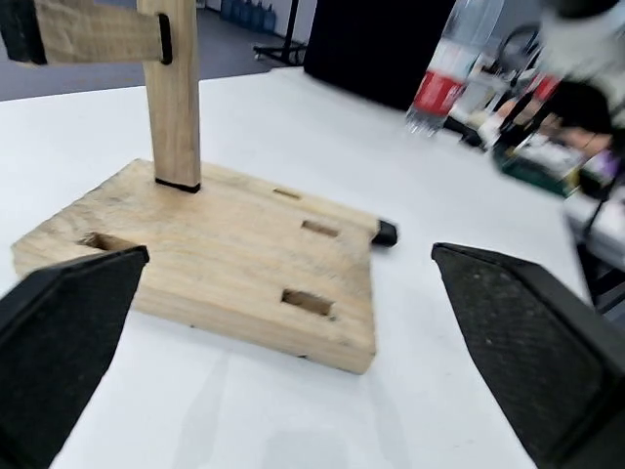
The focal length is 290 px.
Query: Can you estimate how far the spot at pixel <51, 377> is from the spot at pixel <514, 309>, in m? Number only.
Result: 0.097
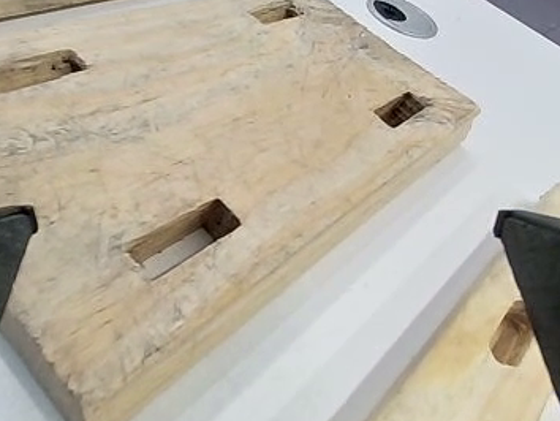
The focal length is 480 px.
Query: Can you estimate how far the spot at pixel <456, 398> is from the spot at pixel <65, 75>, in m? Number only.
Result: 0.179
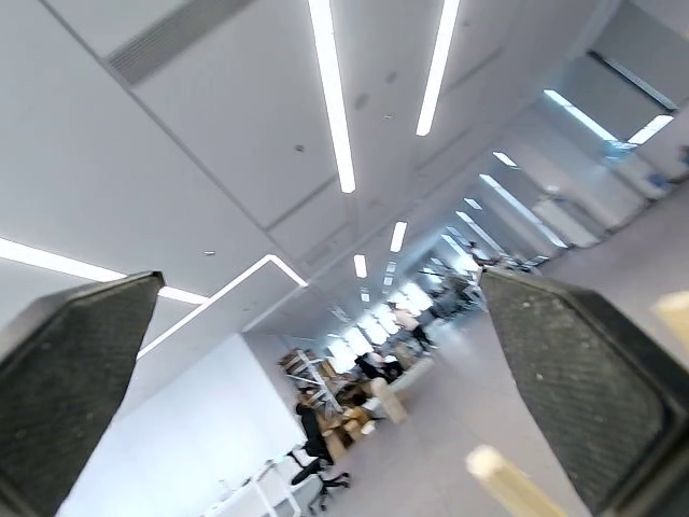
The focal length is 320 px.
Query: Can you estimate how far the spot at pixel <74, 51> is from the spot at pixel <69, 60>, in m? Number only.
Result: 0.047
